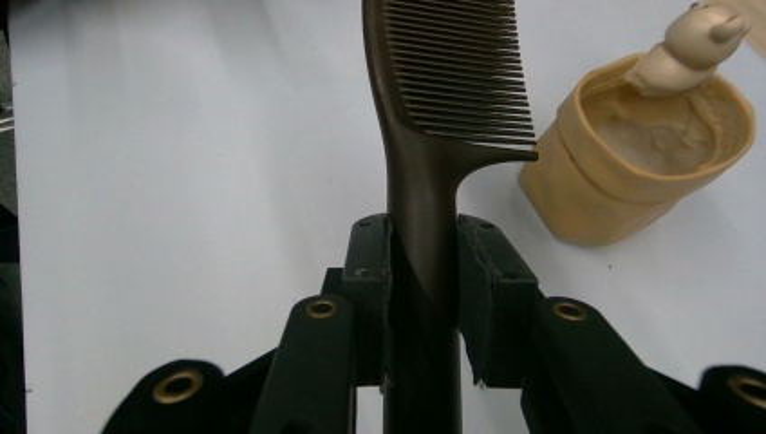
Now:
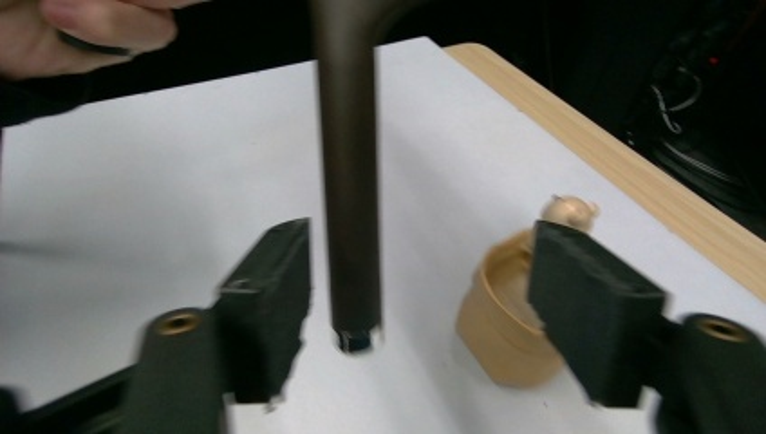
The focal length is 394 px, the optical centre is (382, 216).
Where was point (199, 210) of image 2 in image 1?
[228, 33]
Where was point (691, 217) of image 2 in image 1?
out of view
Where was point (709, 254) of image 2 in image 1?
out of view
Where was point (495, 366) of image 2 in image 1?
[565, 219]
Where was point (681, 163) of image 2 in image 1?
out of view
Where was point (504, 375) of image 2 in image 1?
[573, 229]
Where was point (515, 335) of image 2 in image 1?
[608, 177]
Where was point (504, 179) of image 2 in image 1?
[592, 19]
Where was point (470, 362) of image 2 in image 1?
[531, 216]
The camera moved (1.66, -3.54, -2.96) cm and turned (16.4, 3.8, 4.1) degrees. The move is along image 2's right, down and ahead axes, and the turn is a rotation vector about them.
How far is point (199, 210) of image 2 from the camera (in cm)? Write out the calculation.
In image 1: (228, 33)
Lens distortion: small
Without the rotation = (228, 33) rotated by (-16.4, -3.8, -4.1) degrees = (203, 165)
Parallax in y = 165 − 210 = -45 px
Pixels from centre = 165 − 216 = -51 px
Depth = (focal length × move down − pixels from centre × move ahead) ÷ parallax = (394 × (-3.54) − (-51) × (-2.96)) ÷ (-45) = (-1394.76 − 150.96) ÷ (-45) = -1545.72 ÷ (-45) = 34.3 cm
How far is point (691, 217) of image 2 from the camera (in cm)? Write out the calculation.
In image 1: out of view, so can't triangulate
Estimated depth ≈ 37.8 cm
